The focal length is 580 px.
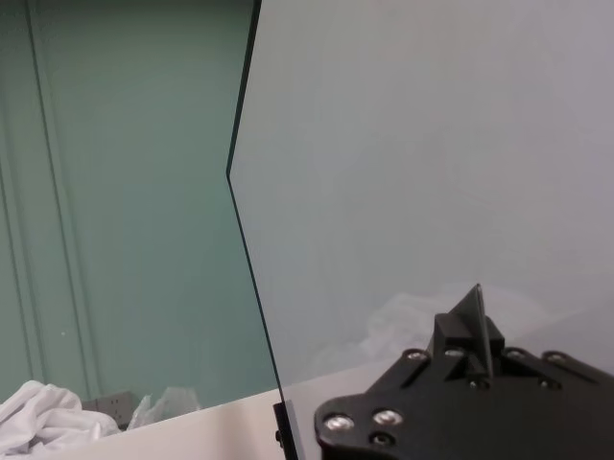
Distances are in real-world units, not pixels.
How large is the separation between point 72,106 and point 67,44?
0.702ft

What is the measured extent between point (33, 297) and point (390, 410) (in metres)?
1.64

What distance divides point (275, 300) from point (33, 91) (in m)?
1.30

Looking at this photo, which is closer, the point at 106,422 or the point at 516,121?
the point at 516,121

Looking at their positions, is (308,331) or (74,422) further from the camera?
(74,422)

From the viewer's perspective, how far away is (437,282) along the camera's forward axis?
351 millimetres

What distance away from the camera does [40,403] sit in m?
1.28

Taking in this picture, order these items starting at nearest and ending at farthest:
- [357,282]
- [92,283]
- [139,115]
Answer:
[357,282] < [92,283] < [139,115]

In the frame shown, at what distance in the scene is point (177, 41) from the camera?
190.2cm

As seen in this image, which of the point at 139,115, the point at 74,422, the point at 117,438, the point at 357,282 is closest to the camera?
the point at 357,282

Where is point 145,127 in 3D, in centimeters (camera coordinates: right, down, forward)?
(-52.2, -33.7, 178.7)

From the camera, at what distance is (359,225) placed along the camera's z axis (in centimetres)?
45.8

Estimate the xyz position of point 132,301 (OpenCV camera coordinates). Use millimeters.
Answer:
(-511, 177, 1628)

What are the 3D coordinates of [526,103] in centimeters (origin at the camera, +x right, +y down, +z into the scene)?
(8.9, -5.7, 24.9)

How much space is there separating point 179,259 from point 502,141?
1510 millimetres

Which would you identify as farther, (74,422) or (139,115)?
(139,115)

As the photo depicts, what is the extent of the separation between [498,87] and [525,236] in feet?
0.22

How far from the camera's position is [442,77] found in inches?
12.04

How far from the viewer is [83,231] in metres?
1.65

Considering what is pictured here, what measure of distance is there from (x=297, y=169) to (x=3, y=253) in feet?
4.23

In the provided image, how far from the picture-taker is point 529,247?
26.4cm

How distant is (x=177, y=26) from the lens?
1922mm

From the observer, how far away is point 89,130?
1.74 metres
